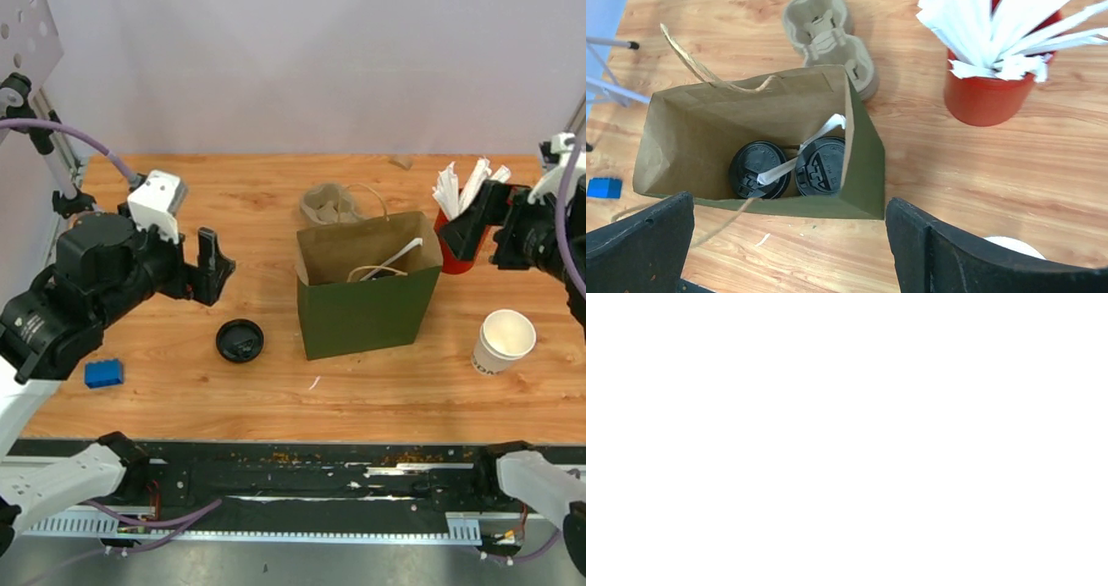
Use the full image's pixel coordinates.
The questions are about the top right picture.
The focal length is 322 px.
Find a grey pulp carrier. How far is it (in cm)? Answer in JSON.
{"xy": [827, 31], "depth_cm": 50.4}
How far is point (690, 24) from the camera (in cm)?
72.7
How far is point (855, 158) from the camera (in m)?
0.273
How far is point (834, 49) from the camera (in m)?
0.499
